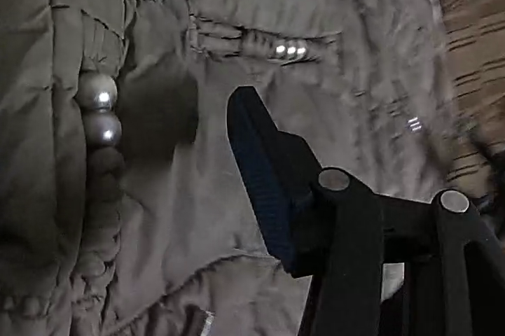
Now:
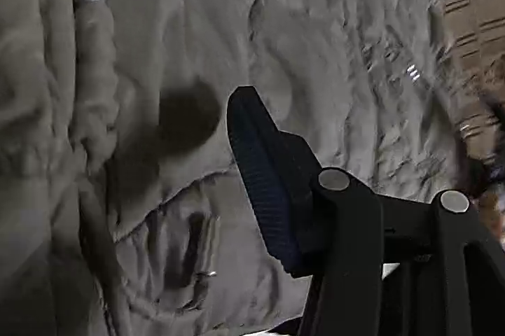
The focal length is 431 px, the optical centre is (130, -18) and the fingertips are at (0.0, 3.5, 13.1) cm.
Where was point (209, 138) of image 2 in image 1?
[217, 224]
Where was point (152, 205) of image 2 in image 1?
[155, 298]
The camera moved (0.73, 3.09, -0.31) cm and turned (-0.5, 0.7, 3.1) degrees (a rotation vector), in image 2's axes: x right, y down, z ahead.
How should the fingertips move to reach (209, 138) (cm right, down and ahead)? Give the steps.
Same point in image 1: (217, 224)
Lens distortion: too large to triangulate
Estimated depth ≈ 12.6 cm
Right of the camera ≈ 2.5 cm
Down from the camera ≈ 4.9 cm
Offset = (right, down, depth) - fingertips = (2.5, 4.9, 12.6) - (0.0, 3.5, 13.1) = (2.5, 1.4, -0.5) cm
If I closed now, would that point be between the fingertips? maybe
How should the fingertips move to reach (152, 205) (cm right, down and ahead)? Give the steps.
Same point in image 1: (155, 298)
Lens distortion: too large to triangulate
Estimated depth ≈ 10.6 cm
Right of the camera ≈ 0.6 cm
Down from the camera ≈ 6.1 cm
Offset = (right, down, depth) - fingertips = (0.6, 6.1, 10.6) - (0.0, 3.5, 13.1) = (0.6, 2.6, -2.5) cm
If I closed now, would that point be between the fingertips? no
